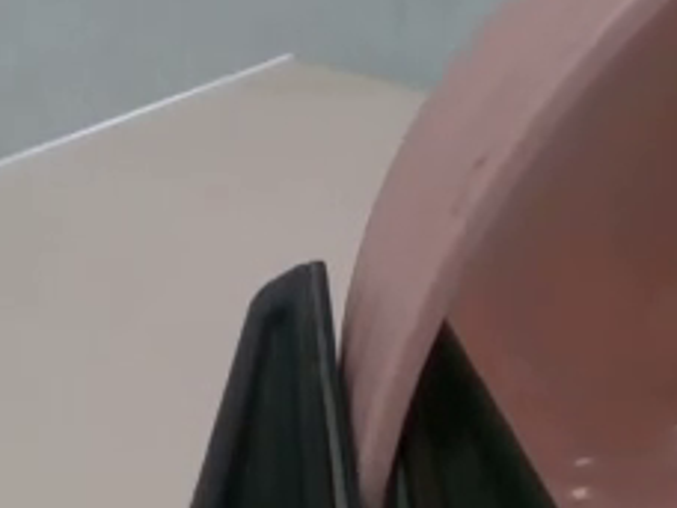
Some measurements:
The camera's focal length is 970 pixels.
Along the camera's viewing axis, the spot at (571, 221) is 14.2 cm out.
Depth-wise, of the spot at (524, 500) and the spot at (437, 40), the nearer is the spot at (524, 500).
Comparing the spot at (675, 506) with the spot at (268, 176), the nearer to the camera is the spot at (675, 506).
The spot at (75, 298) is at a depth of 62.3 cm.
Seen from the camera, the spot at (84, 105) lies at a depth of 87.6 cm.
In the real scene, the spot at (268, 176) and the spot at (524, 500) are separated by 71.9 cm, point to point.
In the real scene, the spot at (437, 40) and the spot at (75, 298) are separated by 71.8 cm, point to point.
